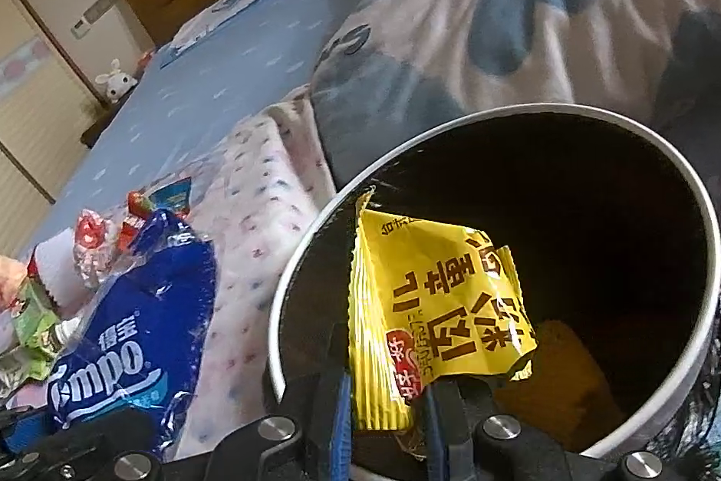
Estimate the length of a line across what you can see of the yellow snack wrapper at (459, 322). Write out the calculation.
Actual size ≈ 4.2 cm
Edges: (346, 310), (535, 330)
Size in pixels = √((535 - 346)² + (330 - 310)²) = 190 px
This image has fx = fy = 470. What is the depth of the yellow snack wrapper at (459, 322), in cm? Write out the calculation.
Depth = focal length · actual size / size in pixels = 470 · 4.2 / 190 = 10.4 cm
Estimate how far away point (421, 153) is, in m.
0.269
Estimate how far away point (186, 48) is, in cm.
176.5
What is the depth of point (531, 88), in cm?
29.9
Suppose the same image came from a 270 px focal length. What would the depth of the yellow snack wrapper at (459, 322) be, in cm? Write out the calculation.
Depth = focal length · actual size / size in pixels = 270 · 4.2 / 190 = 6.0 cm
